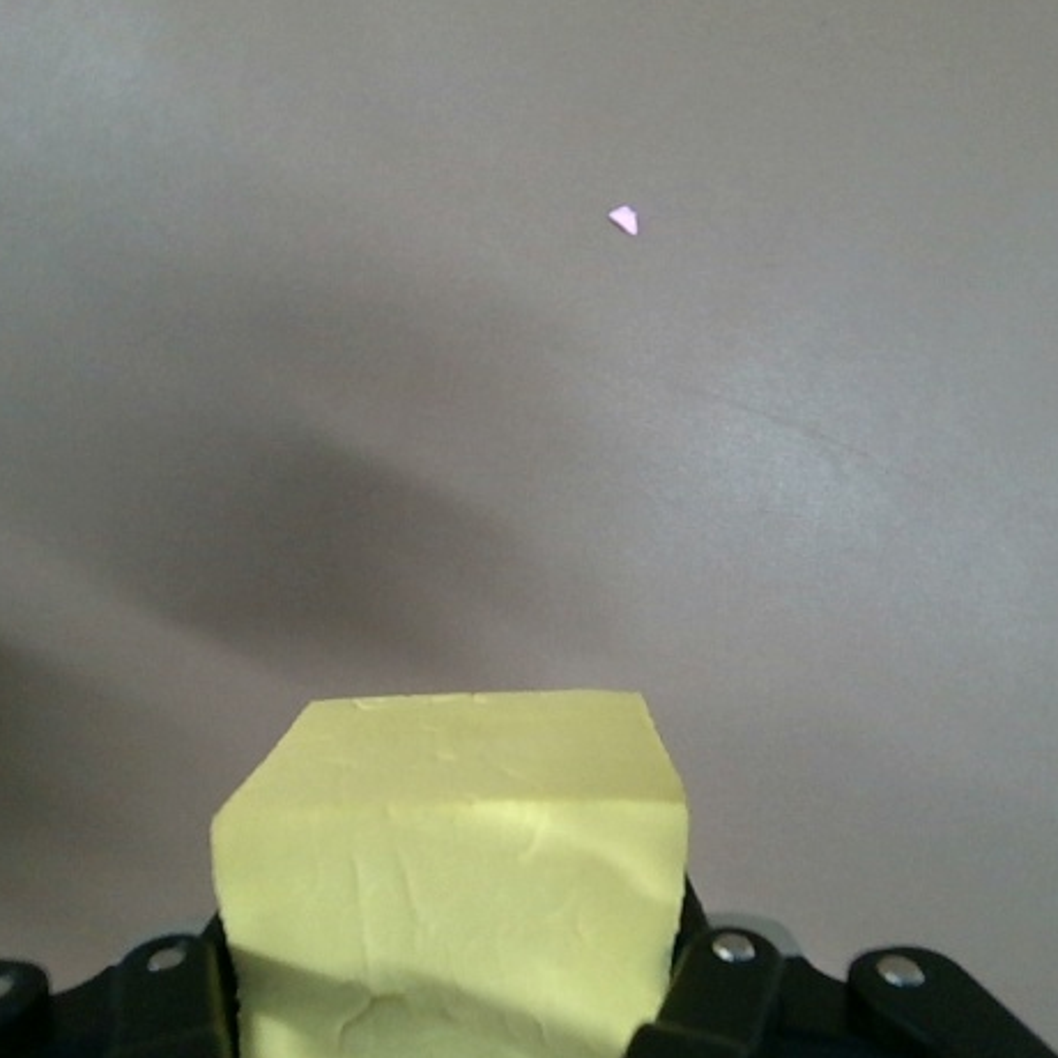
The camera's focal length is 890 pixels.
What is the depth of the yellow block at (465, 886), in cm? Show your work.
True size ≈ 6.1 cm
Edges: (217, 886), (681, 886)
Apparent size = 681 - 217 = 464 px
Distance = focal length × true size / apparent size = 890 × 6.1 / 464 = 11.7 cm
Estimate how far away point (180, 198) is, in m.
0.297
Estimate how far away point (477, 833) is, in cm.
11.4
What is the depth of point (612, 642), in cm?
32.2
